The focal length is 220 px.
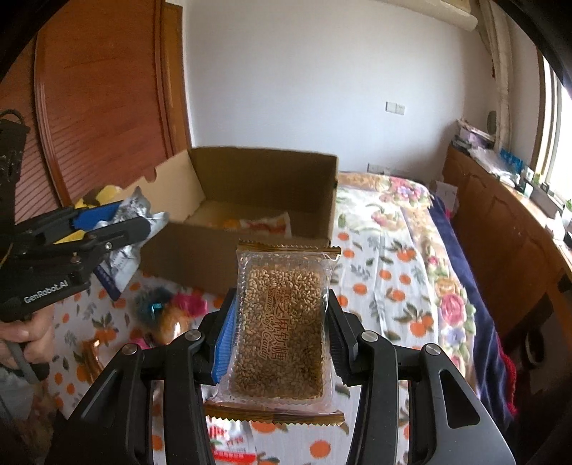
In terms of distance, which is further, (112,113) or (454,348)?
(112,113)

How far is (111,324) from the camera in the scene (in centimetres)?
22.4

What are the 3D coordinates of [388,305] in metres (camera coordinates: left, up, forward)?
(-0.145, -0.092, 0.260)

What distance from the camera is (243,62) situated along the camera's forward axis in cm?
146.4

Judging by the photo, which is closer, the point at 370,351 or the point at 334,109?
the point at 370,351

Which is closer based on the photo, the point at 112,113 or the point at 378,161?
the point at 112,113

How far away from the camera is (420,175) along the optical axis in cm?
170.5

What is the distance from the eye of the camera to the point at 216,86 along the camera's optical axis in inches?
64.84

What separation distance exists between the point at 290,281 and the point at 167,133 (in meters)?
1.246

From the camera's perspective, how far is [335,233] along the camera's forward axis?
373mm

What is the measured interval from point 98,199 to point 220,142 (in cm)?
169.0

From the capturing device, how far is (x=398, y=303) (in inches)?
10.28

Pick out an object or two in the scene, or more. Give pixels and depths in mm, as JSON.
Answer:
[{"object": "sesame candy", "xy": [284, 322], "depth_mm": 96}, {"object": "bed", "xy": [393, 258], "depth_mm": 327}]

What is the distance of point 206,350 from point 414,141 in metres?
2.093

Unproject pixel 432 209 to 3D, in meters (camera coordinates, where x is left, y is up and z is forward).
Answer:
(-0.777, 0.140, 0.928)

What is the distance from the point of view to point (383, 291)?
0.916ft

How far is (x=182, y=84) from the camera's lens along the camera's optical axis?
1.579m

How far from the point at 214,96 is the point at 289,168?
75.00 inches
